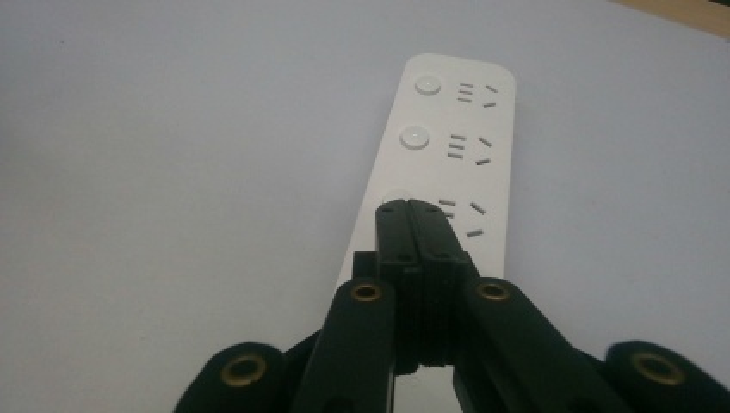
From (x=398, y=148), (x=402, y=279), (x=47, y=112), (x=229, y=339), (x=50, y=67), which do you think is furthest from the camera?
(x=50, y=67)

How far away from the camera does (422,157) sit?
203mm

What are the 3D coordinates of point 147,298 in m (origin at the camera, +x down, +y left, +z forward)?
(0.046, 0.107, 0.183)

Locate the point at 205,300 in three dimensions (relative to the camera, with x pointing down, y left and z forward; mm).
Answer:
(46, 78, 184)

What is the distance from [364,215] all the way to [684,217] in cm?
18.8

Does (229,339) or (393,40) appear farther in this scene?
(393,40)

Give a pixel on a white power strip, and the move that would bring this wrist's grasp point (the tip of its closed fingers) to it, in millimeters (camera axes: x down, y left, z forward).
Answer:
(455, 147), offset (-39, -41, 95)

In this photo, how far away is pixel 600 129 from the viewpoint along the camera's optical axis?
0.823ft

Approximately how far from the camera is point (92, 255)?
0.640 feet

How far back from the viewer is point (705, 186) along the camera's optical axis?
0.742 feet

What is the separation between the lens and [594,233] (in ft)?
0.68

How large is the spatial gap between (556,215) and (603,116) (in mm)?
98

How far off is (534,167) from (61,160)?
0.961 feet

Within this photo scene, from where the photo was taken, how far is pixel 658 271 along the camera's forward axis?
19.6 centimetres

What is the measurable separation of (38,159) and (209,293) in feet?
0.49

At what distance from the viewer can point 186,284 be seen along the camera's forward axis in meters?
0.19

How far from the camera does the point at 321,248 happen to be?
0.20m

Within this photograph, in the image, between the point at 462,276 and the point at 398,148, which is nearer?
the point at 462,276
